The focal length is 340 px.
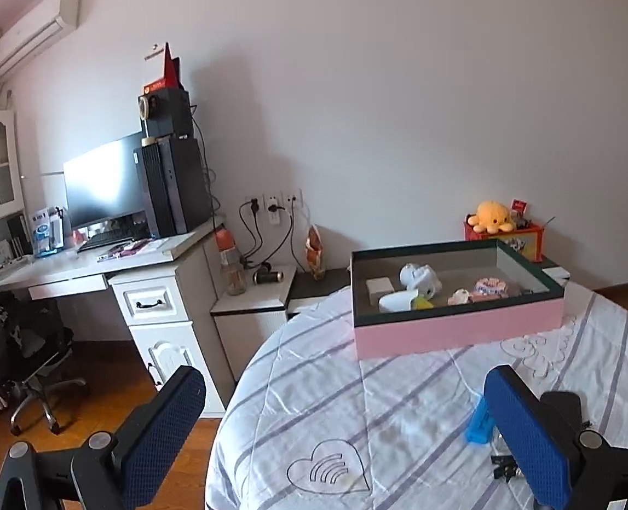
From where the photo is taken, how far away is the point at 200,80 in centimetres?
134.9

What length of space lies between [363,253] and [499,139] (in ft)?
3.884

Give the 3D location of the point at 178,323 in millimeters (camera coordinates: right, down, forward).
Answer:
(-475, 232, 1091)

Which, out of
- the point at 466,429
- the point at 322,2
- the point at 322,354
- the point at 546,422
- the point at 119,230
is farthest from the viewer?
the point at 119,230

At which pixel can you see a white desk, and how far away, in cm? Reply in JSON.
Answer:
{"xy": [131, 261], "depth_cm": 103.5}

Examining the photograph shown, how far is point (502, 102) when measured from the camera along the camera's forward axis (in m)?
1.268

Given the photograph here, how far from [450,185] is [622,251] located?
1.264m

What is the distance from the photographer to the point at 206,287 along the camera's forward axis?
4.054ft

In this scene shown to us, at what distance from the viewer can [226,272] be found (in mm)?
1305

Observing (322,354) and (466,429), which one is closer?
(466,429)

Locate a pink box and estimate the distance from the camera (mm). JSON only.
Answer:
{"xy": [460, 332], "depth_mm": 368}

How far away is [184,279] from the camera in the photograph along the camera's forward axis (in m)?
1.084

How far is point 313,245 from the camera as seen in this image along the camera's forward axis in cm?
143.3

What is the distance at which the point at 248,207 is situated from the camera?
1.499 m

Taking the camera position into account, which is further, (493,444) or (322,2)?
(322,2)

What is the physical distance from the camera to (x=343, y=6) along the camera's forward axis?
47.59 inches

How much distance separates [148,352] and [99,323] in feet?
3.203

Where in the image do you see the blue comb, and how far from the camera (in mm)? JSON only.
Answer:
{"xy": [479, 425], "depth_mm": 241}

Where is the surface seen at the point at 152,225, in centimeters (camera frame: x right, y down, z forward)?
(-62.7, -11.8, 120.0)

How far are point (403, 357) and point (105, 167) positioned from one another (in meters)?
1.547
